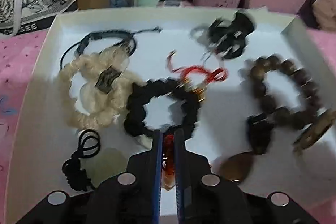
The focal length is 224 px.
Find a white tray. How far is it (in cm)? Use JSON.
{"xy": [43, 68], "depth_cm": 20.3}
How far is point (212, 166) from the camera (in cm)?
17.4
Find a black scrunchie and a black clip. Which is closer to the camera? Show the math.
Black scrunchie: pixel (162, 110), depth ≈ 20.6 cm
Black clip: pixel (231, 36), depth ≈ 24.3 cm
Comparison: 20.6 < 24.3
Answer: black scrunchie
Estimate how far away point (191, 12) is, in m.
0.265
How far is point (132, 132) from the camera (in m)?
0.180
